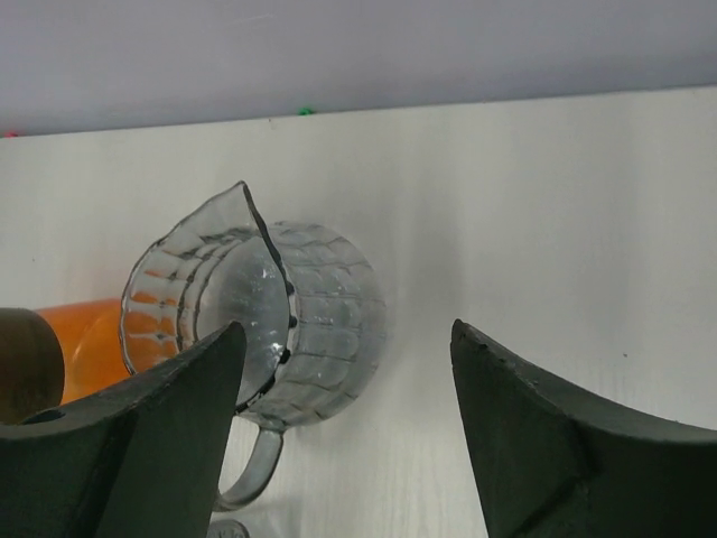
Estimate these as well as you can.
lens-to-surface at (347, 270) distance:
24.5 cm
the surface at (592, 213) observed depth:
21.8 cm
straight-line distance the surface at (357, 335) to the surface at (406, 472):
7.4 cm
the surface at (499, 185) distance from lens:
23.1 cm
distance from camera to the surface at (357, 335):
23.3 cm
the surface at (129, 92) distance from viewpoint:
28.1 cm
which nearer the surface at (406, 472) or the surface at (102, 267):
the surface at (406, 472)
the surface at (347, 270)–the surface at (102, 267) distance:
17.0 cm
